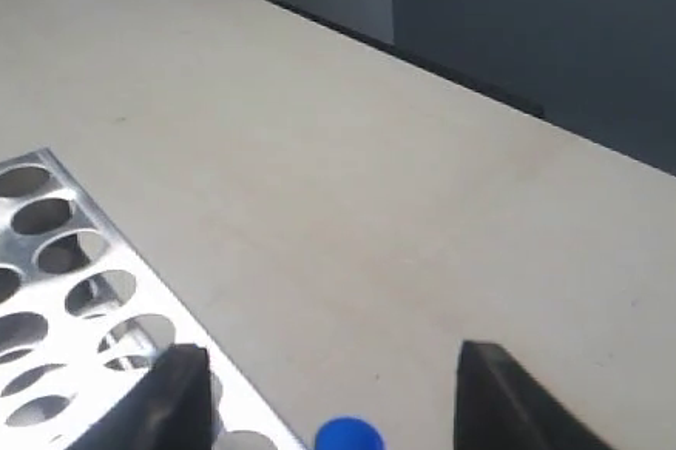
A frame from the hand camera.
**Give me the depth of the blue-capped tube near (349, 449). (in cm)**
~12.5 centimeters.

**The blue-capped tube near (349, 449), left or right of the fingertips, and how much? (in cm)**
0.2 centimeters right.

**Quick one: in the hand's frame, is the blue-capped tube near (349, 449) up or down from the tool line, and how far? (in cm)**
1.1 centimeters down.

